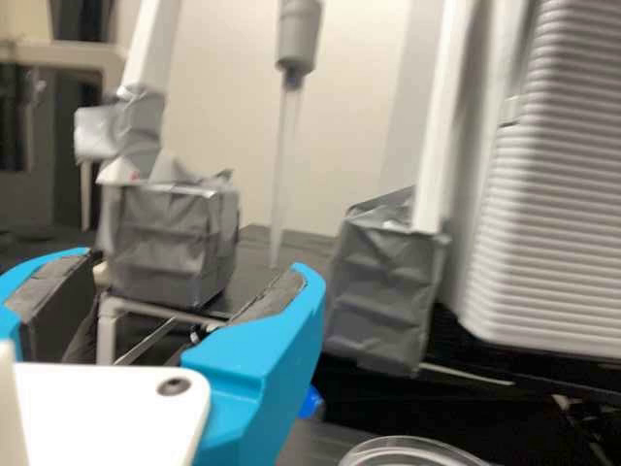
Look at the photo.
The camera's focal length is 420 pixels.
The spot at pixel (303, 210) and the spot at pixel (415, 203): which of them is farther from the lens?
the spot at pixel (303, 210)
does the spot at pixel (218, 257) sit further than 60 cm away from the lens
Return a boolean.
false
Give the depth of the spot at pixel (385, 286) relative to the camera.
~34.4 cm
